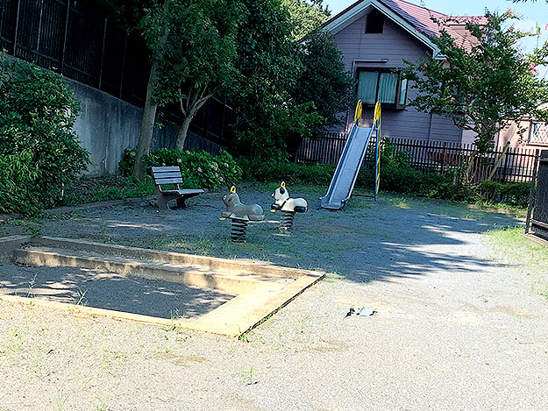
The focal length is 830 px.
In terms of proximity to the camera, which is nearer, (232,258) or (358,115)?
(232,258)

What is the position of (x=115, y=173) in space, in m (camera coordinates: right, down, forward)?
(-3.90, -0.80, 20.15)

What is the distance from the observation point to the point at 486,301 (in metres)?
9.10

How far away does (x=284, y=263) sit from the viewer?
10351 mm

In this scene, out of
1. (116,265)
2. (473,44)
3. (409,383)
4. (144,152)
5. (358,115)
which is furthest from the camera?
(473,44)

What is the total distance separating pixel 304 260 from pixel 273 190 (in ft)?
44.8

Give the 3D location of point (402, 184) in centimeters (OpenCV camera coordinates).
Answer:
(434, -71, 2864)

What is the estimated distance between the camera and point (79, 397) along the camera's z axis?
15.6 ft

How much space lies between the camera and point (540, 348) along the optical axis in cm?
719

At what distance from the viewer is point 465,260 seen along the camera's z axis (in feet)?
40.7

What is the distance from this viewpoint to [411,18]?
3494 centimetres

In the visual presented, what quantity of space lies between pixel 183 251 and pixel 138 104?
1217 centimetres

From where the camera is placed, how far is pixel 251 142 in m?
29.5

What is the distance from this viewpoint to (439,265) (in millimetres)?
11606

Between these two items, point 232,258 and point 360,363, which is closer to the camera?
point 360,363

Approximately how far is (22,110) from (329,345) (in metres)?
7.94

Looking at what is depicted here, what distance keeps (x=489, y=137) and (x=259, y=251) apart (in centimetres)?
1911

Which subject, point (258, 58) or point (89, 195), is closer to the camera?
point (89, 195)

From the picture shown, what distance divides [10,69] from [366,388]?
9.58 meters

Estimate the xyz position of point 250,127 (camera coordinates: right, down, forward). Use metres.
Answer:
(-0.86, -2.77, 29.50)

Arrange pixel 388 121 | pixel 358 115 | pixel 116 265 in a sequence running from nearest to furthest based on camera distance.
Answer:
pixel 116 265 → pixel 358 115 → pixel 388 121

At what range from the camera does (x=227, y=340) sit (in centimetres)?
633

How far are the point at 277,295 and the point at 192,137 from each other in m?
18.6
